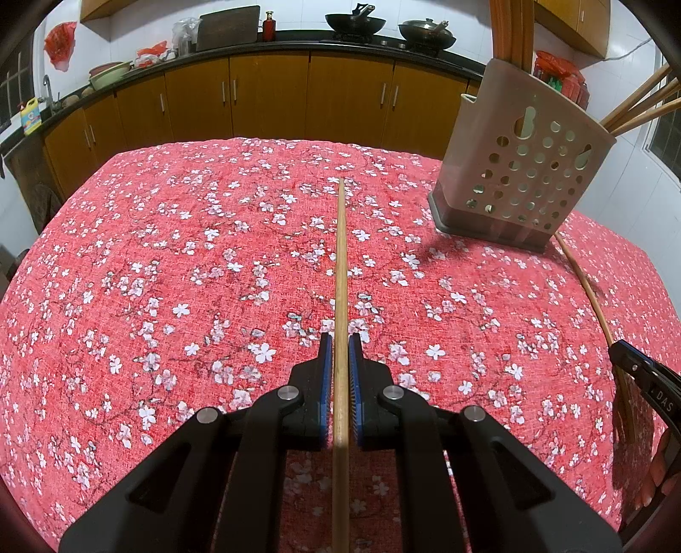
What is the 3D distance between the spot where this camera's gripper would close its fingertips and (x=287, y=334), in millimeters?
27

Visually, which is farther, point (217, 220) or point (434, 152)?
point (434, 152)

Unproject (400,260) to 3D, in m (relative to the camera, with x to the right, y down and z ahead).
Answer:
(0.041, -0.011, 0.173)

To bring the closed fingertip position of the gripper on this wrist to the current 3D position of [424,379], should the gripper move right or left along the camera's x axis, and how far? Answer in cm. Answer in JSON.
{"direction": "right", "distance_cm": 4.4}

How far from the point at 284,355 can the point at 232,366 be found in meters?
0.027

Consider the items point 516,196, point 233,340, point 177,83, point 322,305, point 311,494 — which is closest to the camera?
point 311,494

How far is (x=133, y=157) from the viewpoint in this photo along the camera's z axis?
25.4cm

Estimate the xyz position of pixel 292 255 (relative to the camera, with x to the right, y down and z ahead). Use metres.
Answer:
(-0.030, -0.013, 0.166)

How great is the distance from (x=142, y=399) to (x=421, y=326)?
0.158m

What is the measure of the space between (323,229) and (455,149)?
120mm

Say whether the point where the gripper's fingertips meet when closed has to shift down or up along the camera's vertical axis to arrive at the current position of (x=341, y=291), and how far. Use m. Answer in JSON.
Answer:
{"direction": "up", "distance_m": 0.027}

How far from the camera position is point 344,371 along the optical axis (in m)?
0.102

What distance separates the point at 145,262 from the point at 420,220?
21.4 cm

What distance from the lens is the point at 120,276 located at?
138 mm

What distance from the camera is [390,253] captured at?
17.6cm

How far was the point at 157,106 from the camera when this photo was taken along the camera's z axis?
91.2cm

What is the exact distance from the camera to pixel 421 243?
0.187 metres

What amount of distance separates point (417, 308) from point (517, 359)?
0.075 m

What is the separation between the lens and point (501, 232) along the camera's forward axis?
0.194 metres

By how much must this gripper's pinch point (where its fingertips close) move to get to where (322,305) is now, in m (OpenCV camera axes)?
(-0.009, -0.019, 0.014)

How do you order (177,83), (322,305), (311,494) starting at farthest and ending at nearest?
(177,83) → (322,305) → (311,494)

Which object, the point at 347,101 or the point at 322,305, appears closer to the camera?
the point at 322,305

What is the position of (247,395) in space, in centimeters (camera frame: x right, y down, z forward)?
(-4.3, 5.5, 10.7)

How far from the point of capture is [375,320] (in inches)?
5.57

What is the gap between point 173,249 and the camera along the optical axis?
0.159 metres

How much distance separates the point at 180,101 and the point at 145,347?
4.638ft

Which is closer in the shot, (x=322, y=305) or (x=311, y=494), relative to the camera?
(x=311, y=494)
